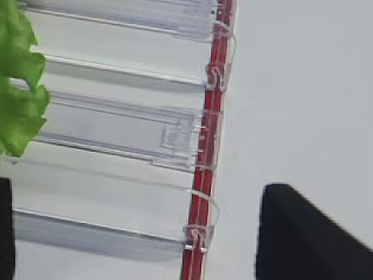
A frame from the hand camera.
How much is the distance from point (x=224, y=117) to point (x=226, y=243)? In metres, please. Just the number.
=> 0.080
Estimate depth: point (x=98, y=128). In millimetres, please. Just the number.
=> 336
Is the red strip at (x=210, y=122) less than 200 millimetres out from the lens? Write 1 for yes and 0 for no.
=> 0
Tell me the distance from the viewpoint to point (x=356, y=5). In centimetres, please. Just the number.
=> 41.5
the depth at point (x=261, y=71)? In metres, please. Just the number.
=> 0.372
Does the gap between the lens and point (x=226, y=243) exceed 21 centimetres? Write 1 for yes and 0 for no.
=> 1
